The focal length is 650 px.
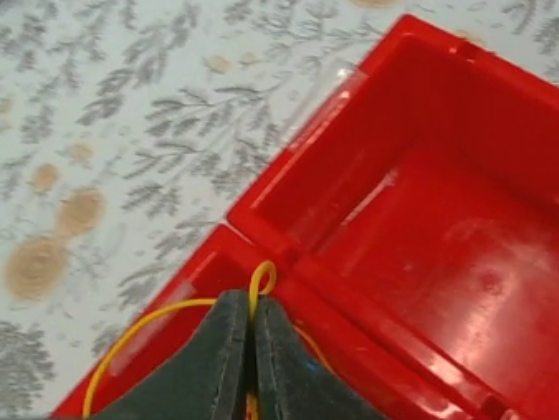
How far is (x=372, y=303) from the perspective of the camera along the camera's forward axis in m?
0.234

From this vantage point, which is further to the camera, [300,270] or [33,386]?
[33,386]

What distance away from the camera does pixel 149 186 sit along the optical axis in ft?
1.218

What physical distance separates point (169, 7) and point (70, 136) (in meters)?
0.107

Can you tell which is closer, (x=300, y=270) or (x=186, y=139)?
(x=300, y=270)

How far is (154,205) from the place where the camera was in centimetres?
36.5

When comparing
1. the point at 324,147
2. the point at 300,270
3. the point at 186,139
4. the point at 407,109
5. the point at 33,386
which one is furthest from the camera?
the point at 186,139

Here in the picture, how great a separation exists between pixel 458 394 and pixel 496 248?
0.366ft

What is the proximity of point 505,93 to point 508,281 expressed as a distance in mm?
90

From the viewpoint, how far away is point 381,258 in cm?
31.8

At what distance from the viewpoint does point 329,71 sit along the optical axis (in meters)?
0.374

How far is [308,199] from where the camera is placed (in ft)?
0.936

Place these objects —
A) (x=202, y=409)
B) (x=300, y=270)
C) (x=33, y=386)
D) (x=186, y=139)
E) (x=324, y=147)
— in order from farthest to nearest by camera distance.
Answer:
(x=186, y=139), (x=33, y=386), (x=324, y=147), (x=300, y=270), (x=202, y=409)

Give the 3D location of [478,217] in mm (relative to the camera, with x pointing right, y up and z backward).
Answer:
(96, -4, -316)

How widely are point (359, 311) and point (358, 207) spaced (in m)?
0.104

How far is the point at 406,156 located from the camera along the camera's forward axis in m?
0.334

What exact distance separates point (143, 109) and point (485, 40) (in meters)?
0.201

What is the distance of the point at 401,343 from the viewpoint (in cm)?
22.4

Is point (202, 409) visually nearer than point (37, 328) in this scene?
Yes

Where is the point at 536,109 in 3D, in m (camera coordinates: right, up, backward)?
(0.100, 0.039, -0.256)

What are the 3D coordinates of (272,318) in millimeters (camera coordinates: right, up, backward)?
(-1, -21, -124)

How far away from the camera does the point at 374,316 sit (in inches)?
9.09

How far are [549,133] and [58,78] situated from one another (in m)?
0.305
